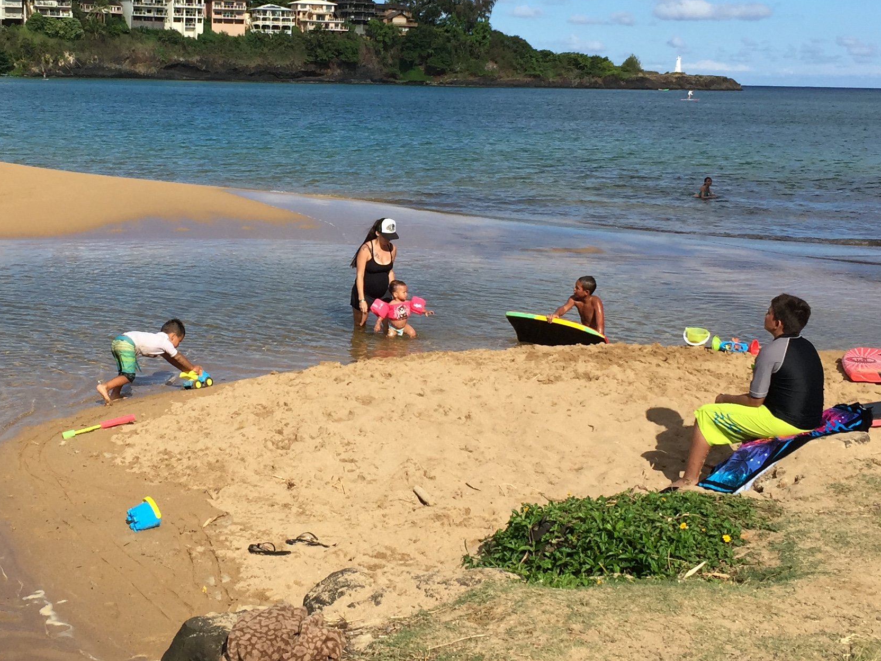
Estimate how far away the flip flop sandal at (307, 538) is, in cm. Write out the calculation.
Endpoints: (285, 541), (335, 544)
Actual span ≈ 35.3 cm
Apparent span = √((335 − 285)² + (544 − 541)²) = 50 px
Focal length ≈ 1050 px
Depth = focal length × actual span ÷ apparent span = 1050 × 35.3 ÷ 50 = 741.3 cm
